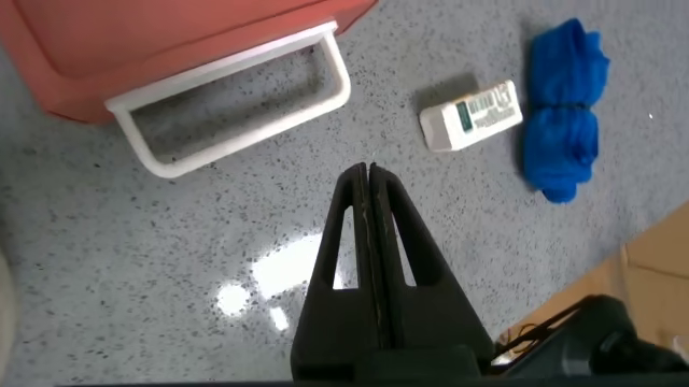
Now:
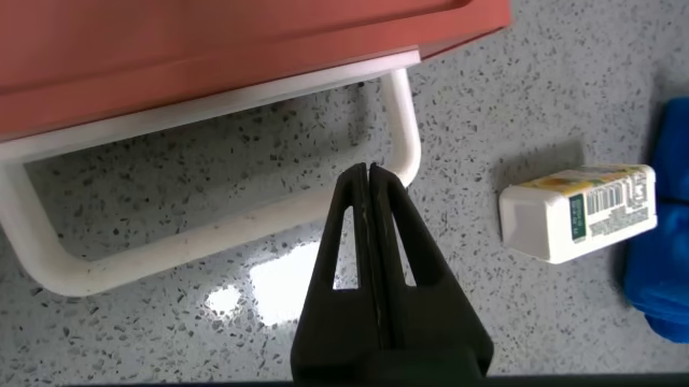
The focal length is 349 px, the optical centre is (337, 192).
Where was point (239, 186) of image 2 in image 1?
[244, 124]
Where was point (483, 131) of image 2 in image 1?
[400, 73]
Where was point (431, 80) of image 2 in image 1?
[358, 43]
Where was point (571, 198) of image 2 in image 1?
[457, 104]
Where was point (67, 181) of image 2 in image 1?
[141, 129]
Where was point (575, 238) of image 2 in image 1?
[465, 130]
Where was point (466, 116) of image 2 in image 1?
[386, 64]
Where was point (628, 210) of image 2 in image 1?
[499, 109]
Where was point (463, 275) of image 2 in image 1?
[404, 174]
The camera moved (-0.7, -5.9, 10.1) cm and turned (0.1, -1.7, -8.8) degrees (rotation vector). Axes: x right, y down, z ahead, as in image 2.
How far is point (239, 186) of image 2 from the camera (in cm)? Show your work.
Match in image 1: (244, 124)
Lens distortion: small
With the camera's turn undone = (244, 124) rotated by (-0.1, 1.7, 8.8) degrees = (266, 113)
Shift in y = 113 - 186 = -73 px
Pixels from centre = 113 - 192 = -79 px
Depth = (focal length × move down - pixels from centre × move ahead) / shift = (349 × (-5.9) - (-79) × 10.1) / (-73) = (-2059.1 - (-797.9)) / (-73) = -1261.2 / (-73) = 17.3 cm
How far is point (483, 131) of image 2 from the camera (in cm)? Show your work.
Match in image 1: (400, 73)
Lens distortion: small
With the camera's turn undone = (400, 73) rotated by (-0.1, 1.7, 8.8) degrees = (428, 85)
Shift in x = 428 - 483 = -55 px
Pixels from centre = 428 - 337 = 91 px
Depth = (focal length × move right - pixels from centre × move ahead) / shift = (349 × (-0.7) - 91 × 10.1) / (-55) = (-244.3 - 919.1) / (-55) = -1163.4 / (-55) = 21.2 cm
